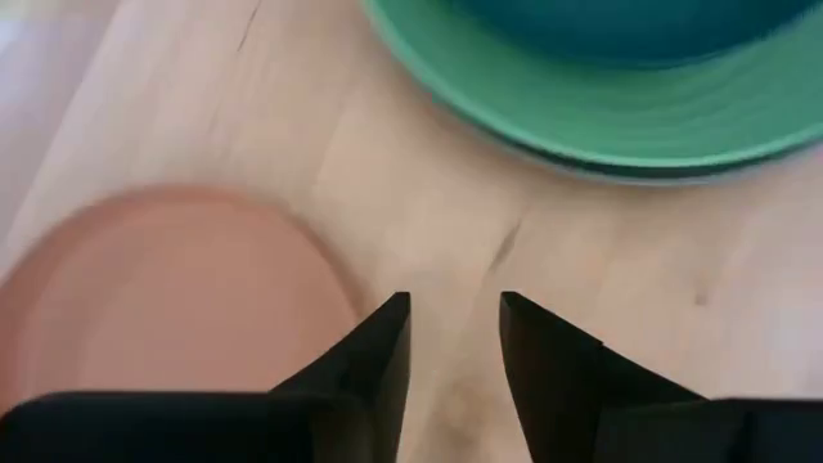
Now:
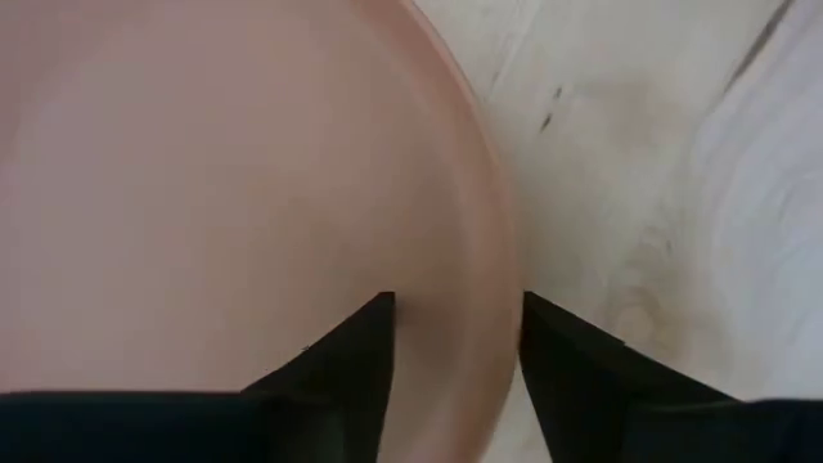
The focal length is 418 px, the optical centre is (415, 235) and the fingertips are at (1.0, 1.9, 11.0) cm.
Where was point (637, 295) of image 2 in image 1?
[454, 388]
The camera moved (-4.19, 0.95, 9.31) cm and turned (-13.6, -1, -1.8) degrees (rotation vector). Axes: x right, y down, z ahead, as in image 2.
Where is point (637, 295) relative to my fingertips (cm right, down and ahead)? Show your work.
In image 1: (454, 388)
Lens distortion: small
Corrected for the turn = (454, 388) rotated by (13.6, 1, 1.8) degrees = (456, 284)
Disparity in x = 456 - 637 = -181 px
Pixels from centre = 456 - 415 = 41 px
Depth = (focal length * move right - pixels from centre * move ahead) / disparity = (418 * (-4.19) - 41 * 9.31) / (-181) = (-1751.42 - 381.71) / (-181) = -2133.13 / (-181) = 11.8 cm
Right of the camera = (x - centre x) * depth / focal length = (637 - 415) * 11.8 / 418 = 6.3 cm
Down from the camera = (y - centre y) * depth / focal length = (295 - 235) * 11.8 / 418 = 1.7 cm
Offset = (right, down, depth) - fingertips = (6.3, 1.7, 11.8) - (1.0, 1.9, 11.0) = (5.3, -0.2, 0.8) cm
Would closing now pinch that exact spot? no
